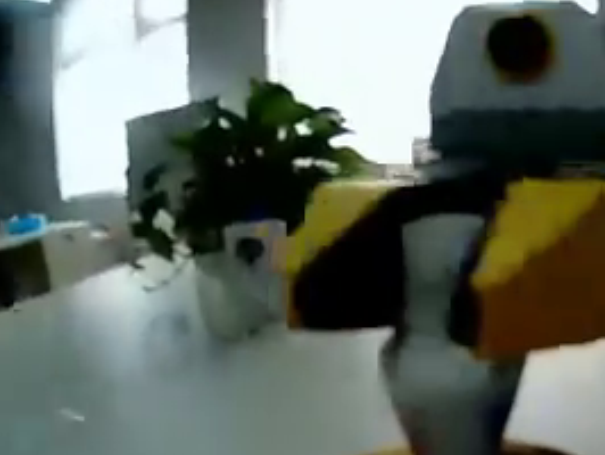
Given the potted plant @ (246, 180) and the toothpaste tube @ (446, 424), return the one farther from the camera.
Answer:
The potted plant
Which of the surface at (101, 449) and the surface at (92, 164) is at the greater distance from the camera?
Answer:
The surface at (92, 164)
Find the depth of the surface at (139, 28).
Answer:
~310.2 centimetres
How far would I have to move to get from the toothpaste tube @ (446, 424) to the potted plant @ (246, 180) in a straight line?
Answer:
~71.0 centimetres
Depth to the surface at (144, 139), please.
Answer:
~274.5 centimetres
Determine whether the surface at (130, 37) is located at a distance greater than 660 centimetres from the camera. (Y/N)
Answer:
N
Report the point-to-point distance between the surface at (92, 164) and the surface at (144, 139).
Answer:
~108.9 centimetres
